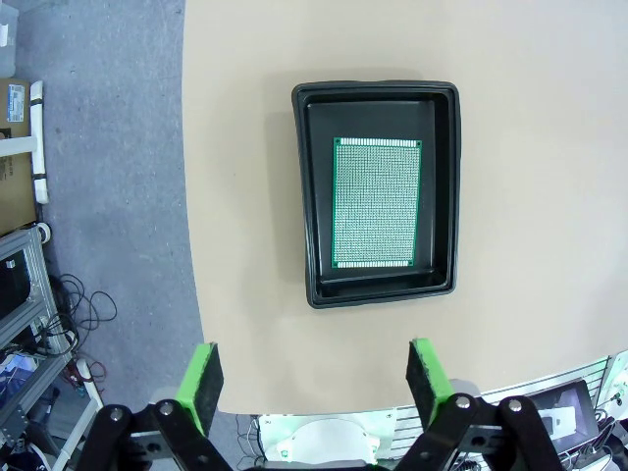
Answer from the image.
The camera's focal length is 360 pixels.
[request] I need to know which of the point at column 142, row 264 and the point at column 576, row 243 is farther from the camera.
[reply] point at column 142, row 264
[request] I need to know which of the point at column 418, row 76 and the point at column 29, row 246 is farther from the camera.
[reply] point at column 29, row 246
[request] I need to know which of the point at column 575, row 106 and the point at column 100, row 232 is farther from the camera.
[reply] point at column 100, row 232
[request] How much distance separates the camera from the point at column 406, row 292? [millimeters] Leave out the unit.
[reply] 315
